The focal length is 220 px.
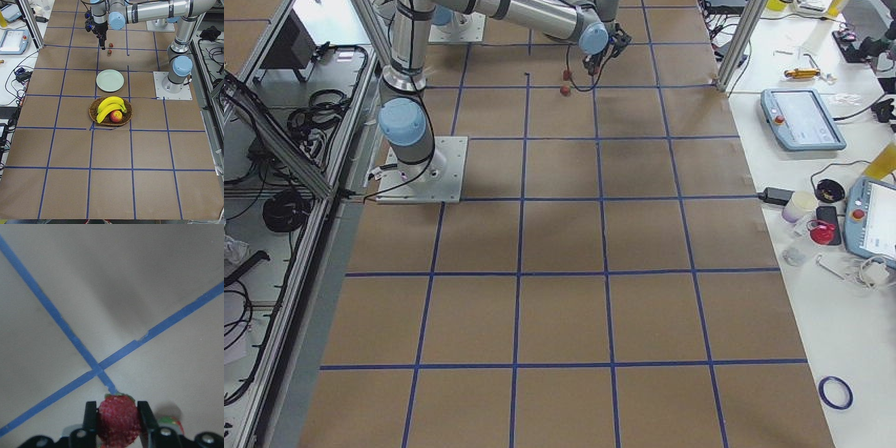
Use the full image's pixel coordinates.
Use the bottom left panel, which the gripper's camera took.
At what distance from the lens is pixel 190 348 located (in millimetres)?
236

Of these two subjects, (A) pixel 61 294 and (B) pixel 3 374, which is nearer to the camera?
(A) pixel 61 294

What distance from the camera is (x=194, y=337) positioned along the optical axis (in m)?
0.233

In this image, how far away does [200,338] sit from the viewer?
0.764 ft

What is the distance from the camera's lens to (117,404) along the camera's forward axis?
148 millimetres

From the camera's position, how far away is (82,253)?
0.212 m

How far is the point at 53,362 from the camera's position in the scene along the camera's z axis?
0.239 meters

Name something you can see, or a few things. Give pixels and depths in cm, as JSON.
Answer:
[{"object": "berry", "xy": [119, 417], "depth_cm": 14.2}]

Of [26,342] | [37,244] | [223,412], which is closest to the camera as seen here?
[37,244]

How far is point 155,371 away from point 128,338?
48 millimetres

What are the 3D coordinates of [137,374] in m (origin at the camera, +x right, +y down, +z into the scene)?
(0.029, 0.043, 0.243)

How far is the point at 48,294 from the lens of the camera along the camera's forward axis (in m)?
0.221

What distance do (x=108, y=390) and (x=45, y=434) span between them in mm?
99

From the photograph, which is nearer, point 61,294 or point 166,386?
point 61,294

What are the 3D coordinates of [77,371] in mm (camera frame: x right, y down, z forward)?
(-39, 40, 242)

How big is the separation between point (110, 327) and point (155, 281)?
0.065m

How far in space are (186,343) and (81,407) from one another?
0.139 m

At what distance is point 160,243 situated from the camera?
0.689 ft
